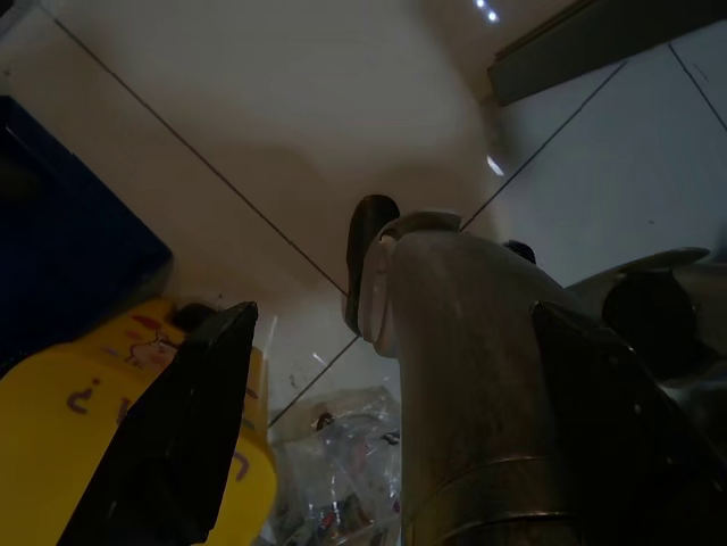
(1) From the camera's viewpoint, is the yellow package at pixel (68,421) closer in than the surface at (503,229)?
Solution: Yes
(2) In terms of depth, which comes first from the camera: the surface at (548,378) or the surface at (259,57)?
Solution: That's the surface at (548,378).
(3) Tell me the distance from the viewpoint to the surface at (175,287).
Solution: It's roughly 61.7 cm from the lens.
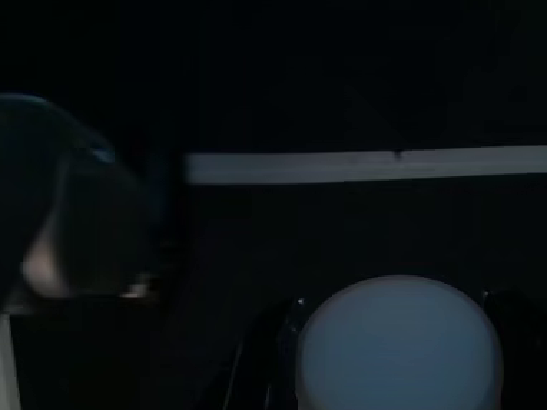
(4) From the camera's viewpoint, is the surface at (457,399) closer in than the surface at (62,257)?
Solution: Yes
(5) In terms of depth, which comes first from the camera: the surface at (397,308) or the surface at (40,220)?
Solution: That's the surface at (397,308).
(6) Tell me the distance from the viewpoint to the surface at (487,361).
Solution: It's roughly 8.0 cm from the lens.
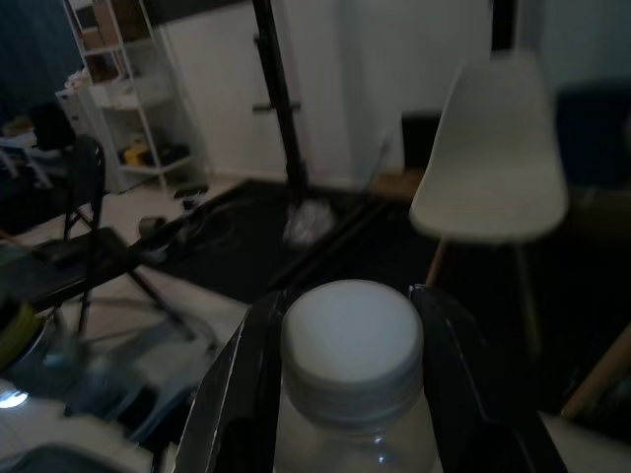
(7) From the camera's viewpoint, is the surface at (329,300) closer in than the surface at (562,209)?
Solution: Yes
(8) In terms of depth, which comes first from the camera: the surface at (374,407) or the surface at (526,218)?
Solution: That's the surface at (374,407).
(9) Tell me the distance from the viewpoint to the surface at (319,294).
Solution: It's roughly 9.5 cm from the lens.
